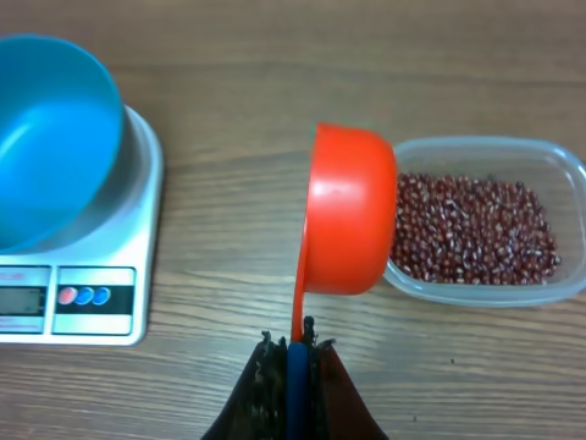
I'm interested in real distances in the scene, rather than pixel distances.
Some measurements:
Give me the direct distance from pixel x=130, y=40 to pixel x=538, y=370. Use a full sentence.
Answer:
Pixel x=130, y=40 and pixel x=538, y=370 sit about 49.5 cm from each other.
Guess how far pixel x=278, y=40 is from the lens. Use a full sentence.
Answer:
From where the picture was taken, pixel x=278, y=40 is about 41.2 cm away.
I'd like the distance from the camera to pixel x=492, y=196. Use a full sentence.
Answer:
Pixel x=492, y=196 appears at a camera distance of 31.2 cm.
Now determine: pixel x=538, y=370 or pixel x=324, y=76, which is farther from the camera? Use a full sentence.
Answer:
Of pixel x=538, y=370 and pixel x=324, y=76, the more remote from the camera is pixel x=324, y=76.
